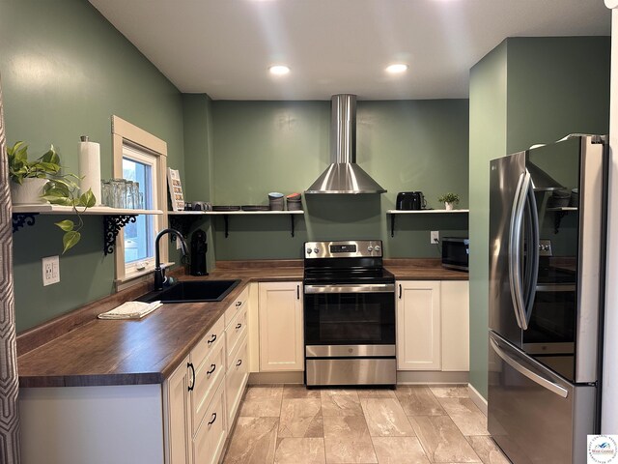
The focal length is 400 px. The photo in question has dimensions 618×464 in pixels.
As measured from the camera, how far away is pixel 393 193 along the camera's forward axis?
12.2 ft

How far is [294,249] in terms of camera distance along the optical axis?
374 cm

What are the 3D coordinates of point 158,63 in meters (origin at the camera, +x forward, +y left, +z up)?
(2.72, 1.03, 1.16)

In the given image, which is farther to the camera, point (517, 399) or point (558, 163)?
point (517, 399)

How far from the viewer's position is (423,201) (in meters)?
3.63

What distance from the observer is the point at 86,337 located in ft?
5.34

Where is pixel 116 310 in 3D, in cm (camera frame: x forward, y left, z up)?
(199, 97, -39)

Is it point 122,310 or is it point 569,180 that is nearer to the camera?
point 569,180

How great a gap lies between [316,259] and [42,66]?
99.2 inches

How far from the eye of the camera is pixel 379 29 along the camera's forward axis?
89.7 inches

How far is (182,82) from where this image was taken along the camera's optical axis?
3121 mm

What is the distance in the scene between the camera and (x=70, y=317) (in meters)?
1.72

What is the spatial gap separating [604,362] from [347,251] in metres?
2.21

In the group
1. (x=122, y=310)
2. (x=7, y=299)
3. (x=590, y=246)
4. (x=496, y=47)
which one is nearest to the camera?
(x=7, y=299)

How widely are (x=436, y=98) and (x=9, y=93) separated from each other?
3.25 m

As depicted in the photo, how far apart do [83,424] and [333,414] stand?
1860 millimetres

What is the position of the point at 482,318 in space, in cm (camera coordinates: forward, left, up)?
(272, -119, -59)

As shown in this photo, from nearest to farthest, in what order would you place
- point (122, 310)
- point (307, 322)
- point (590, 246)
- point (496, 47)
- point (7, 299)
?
point (7, 299), point (590, 246), point (122, 310), point (496, 47), point (307, 322)

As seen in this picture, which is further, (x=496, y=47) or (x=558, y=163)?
(x=496, y=47)

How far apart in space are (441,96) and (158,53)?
2401mm

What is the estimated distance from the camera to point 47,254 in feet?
5.33

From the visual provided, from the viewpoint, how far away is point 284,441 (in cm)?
244

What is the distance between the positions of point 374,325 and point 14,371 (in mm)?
2431
